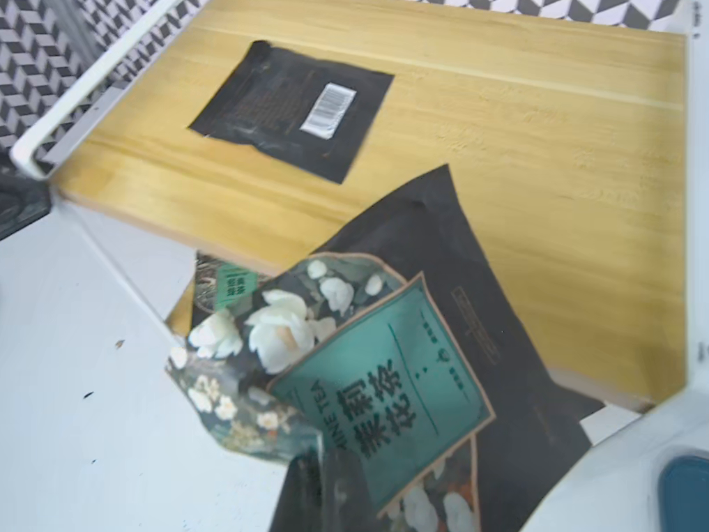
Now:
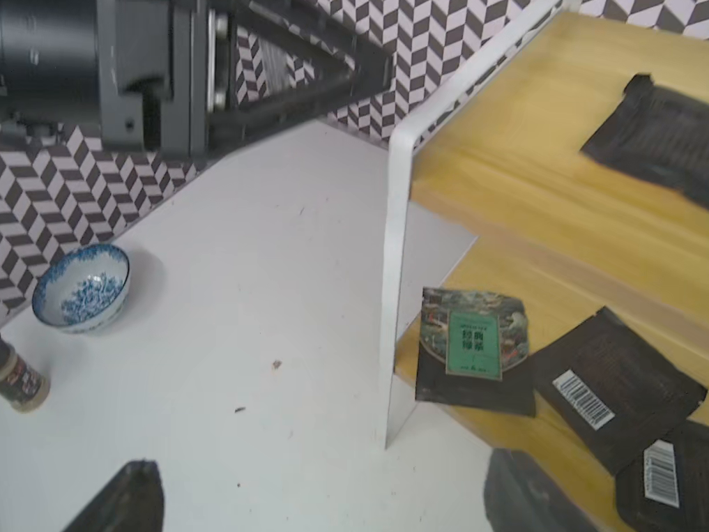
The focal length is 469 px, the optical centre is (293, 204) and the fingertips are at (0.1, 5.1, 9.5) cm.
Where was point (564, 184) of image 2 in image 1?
[175, 158]
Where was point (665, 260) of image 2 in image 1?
[229, 208]
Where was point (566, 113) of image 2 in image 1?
[199, 89]
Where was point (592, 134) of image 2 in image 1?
[203, 108]
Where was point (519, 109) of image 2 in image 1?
[163, 92]
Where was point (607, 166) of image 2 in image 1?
[209, 136]
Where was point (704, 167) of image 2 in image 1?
[278, 120]
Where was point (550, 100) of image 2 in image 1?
[191, 78]
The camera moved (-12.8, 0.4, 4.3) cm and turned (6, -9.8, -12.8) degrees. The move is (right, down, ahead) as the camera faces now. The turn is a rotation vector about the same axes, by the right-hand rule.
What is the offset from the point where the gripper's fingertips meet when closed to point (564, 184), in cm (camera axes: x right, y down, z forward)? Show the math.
Match in image 1: (175, 158)
Lens distortion: small
With the camera's turn undone = (175, 158) rotated by (-6, 9.8, 12.8) degrees = (265, 192)
Parallax in x = 265 - 564 = -299 px
Pixels from centre = 265 - 293 = -28 px
Depth = (focal length · move right - pixels from centre · move ahead) / parallax = (469 · (-12.8) - (-28) · 4.3) / (-299) = (-6003.2 - (-120.4)) / (-299) = -5882.8 / (-299) = 19.7 cm
Right of the camera = (x - centre x) · depth / focal length = (564 - 293) · 19.7 / 469 = 11.4 cm
Down from the camera = (y - centre y) · depth / focal length = (184 - 204) · 19.7 / 469 = -0.8 cm
Offset = (right, down, depth) - fingertips = (11.4, -0.8, 19.7) - (0.1, 5.1, 9.5) = (11.3, -5.9, 10.2) cm
Between the fingers? no
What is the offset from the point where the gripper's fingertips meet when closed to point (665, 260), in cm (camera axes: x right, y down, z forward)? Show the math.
Match in image 1: (229, 208)
Lens distortion: small
With the camera's turn undone = (229, 208) rotated by (-6, 9.8, 12.8) degrees = (304, 251)
Parallax in x = 304 - 665 = -361 px
Pixels from centre = 304 - 293 = 11 px
Depth = (focal length · move right - pixels from centre · move ahead) / parallax = (469 · (-12.8) - 11 · 4.3) / (-361) = (-6003.2 - 47.3) / (-361) = -6050.5 / (-361) = 16.8 cm
Right of the camera ≈ 13.3 cm
Down from the camera ≈ 1.8 cm
Offset = (right, down, depth) - fingertips = (13.3, 1.8, 16.8) - (0.1, 5.1, 9.5) = (13.2, -3.3, 7.3) cm
Between the fingers? no
